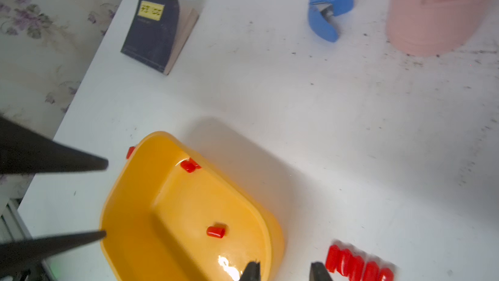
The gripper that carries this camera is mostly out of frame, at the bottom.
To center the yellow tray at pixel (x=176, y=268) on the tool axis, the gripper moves 0.144 meters left and 0.167 meters down.
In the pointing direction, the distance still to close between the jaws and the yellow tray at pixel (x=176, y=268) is 0.124 meters.
